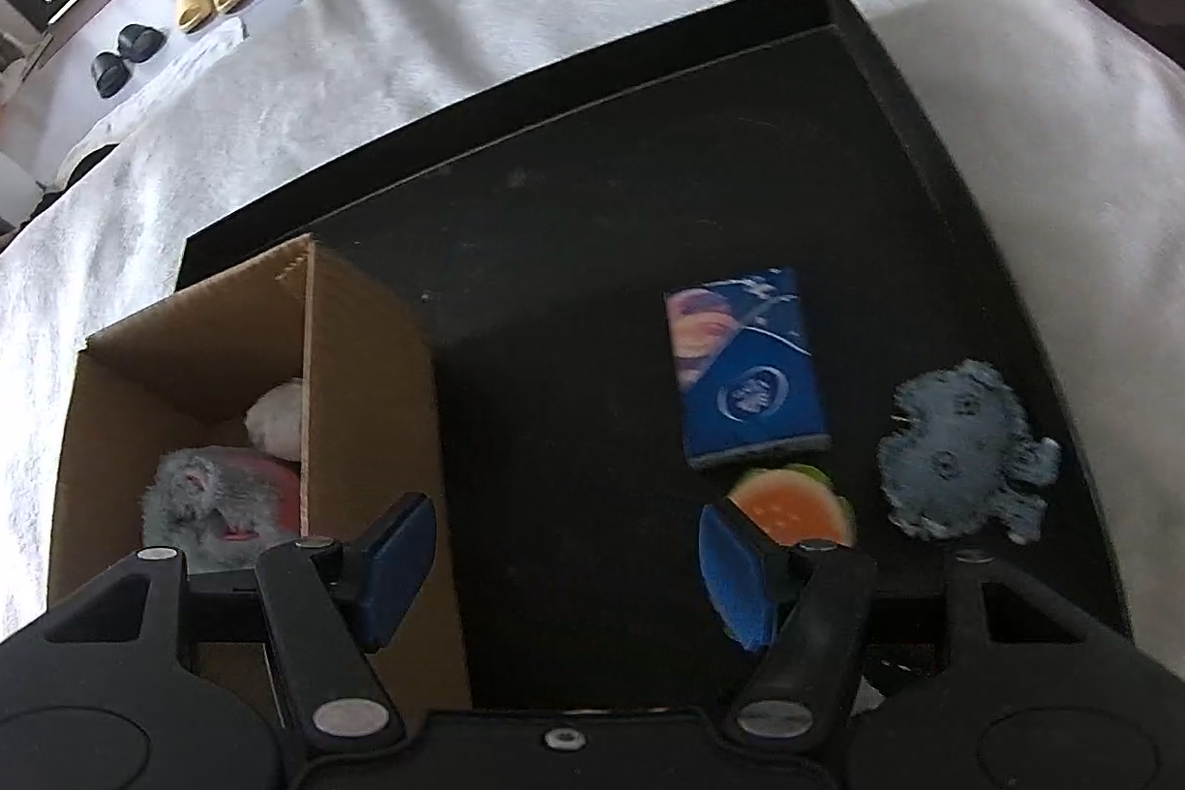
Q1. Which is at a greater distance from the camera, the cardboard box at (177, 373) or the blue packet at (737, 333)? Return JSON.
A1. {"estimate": "cardboard box"}

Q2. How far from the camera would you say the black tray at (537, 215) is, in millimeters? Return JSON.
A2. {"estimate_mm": 334}

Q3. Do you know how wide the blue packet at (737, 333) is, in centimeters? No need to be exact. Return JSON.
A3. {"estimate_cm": 5}

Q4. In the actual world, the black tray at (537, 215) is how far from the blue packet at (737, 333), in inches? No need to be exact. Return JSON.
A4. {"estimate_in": 5}

